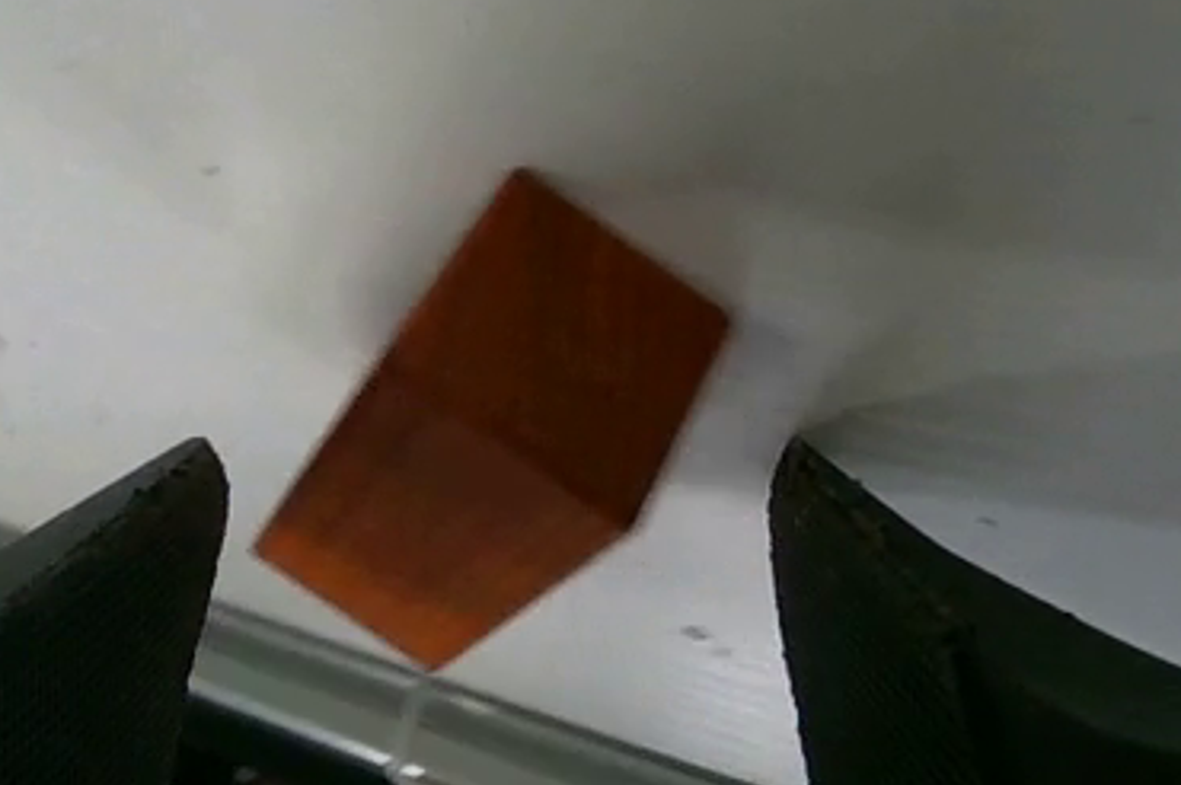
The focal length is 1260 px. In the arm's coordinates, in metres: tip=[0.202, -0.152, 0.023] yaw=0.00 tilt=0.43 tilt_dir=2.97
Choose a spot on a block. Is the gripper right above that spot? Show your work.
Block: pixel (499, 448)
Spot straight below the gripper: (488, 457)
Gap right in the picture: about 0.008 m
Gap up in the picture: about 0.019 m
Picture right, in the arm's axes = (cos(yaw), sin(yaw)) = (cos(0.00), sin(0.00)) = (1.000, 0.000)
Picture up, in the arm's axes = (-sin(yaw), cos(yaw)) = (0.000, 1.000)
Move = gap right * picture right + gap up * picture up = 0.008 * (1.000, 0.000) + 0.019 * (0.000, 1.000) = (0.008, 0.019) m
Goal = tip + move = (0.202, -0.152) + (0.008, 0.019) = (0.210, -0.133) m
Distance to move = sqrt(0.008^2 + 0.019^2) = 0.021 m
Lined up (within 0.02 m)? 0.021 >= 0.02, so no
